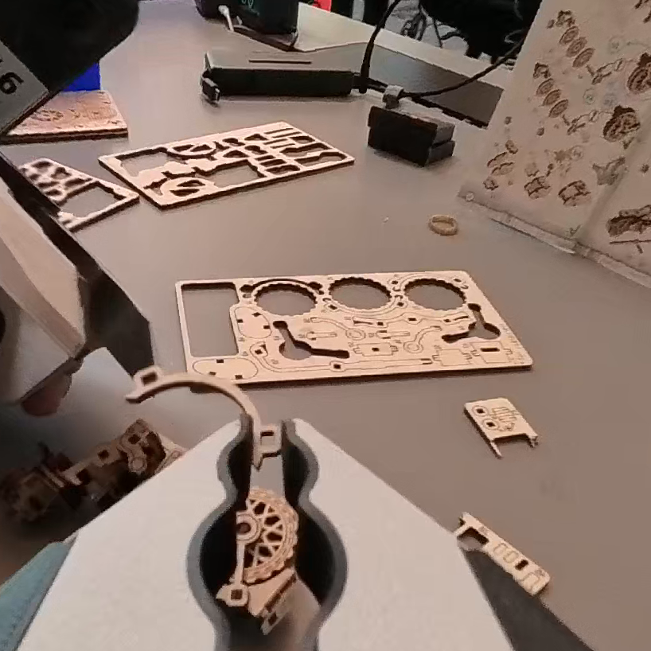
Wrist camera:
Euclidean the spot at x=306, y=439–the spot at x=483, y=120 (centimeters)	56
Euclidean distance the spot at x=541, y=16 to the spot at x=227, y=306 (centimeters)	25
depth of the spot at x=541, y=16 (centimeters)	44
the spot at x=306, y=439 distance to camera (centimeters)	12
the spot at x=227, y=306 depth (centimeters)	34
